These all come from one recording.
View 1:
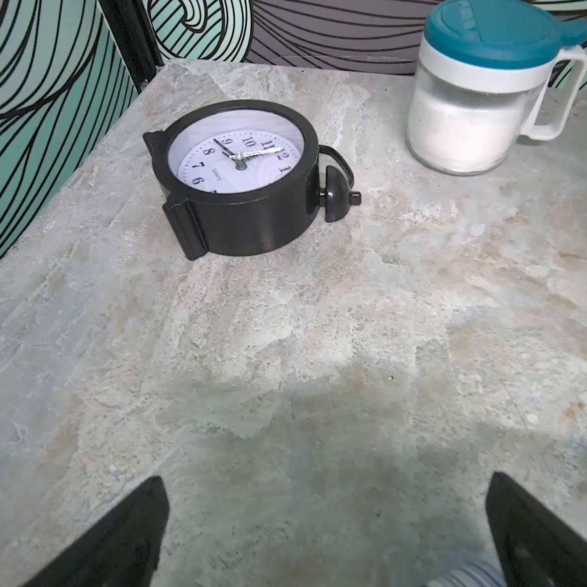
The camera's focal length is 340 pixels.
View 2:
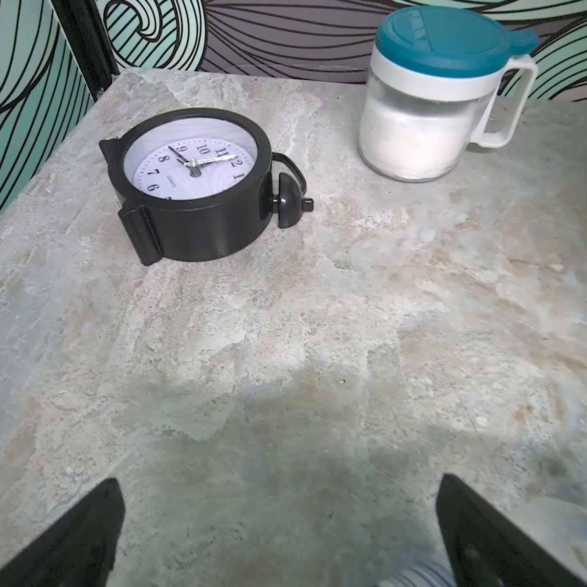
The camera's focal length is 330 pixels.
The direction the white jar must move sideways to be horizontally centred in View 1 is left.
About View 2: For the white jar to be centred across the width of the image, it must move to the left.
